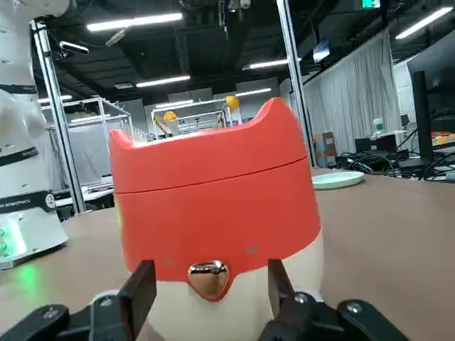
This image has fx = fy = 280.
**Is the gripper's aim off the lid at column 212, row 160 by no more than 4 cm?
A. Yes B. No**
B

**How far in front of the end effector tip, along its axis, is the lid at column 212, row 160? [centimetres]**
2.2 cm

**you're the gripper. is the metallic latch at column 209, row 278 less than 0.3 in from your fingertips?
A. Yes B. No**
B

